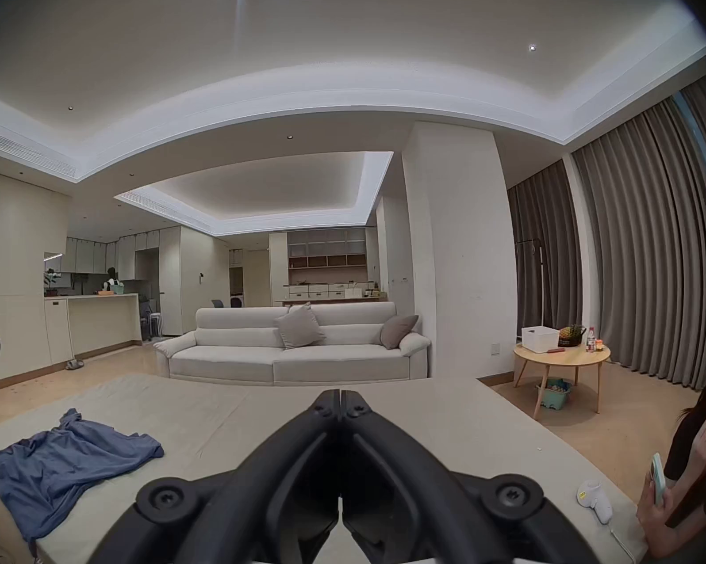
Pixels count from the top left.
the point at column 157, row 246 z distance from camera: 4.33 meters.
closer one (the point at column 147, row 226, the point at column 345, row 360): The point at column 345, row 360.
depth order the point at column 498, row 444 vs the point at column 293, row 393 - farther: The point at column 293, row 393.
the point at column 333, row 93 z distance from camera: 1.74 meters.
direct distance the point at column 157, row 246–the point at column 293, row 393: 5.30 meters.
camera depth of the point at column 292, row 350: 2.31 meters.
